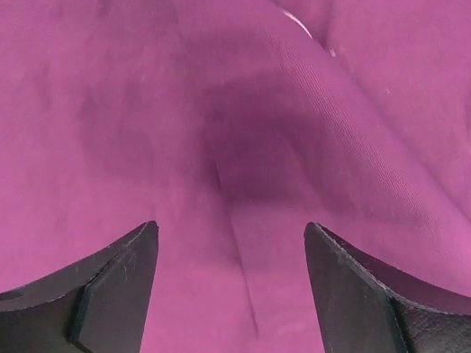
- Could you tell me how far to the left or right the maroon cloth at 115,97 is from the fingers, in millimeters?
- left 54 millimeters
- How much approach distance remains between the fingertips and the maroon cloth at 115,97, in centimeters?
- 5.5 centimeters
